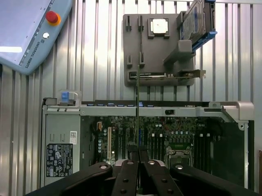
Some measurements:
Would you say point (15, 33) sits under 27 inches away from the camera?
yes

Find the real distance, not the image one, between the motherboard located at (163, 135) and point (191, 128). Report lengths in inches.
3.3 inches

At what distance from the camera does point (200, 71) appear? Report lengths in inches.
14.1 inches

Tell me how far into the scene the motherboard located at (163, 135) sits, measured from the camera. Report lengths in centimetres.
44.6 centimetres

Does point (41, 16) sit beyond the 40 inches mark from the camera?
no

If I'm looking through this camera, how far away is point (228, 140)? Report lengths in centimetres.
37.4 centimetres

